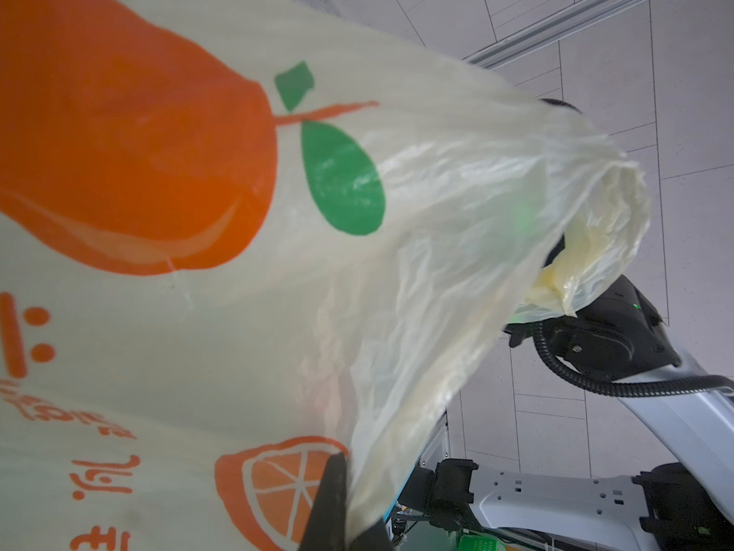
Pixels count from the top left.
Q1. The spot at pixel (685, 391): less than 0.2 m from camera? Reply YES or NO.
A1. NO

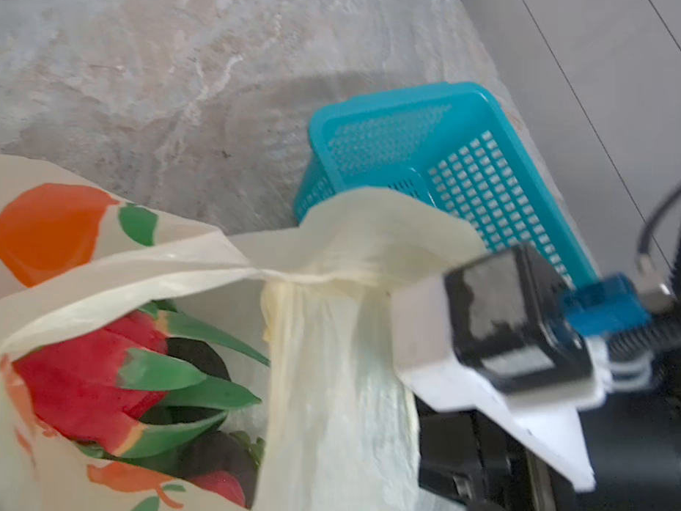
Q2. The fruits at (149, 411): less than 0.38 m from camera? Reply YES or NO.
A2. YES

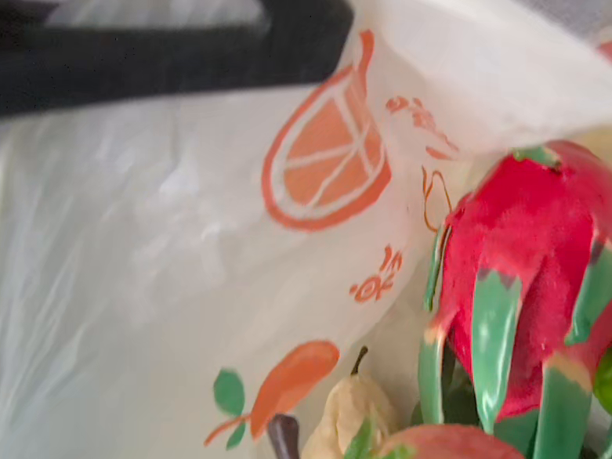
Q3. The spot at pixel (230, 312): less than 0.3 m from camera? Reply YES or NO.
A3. YES

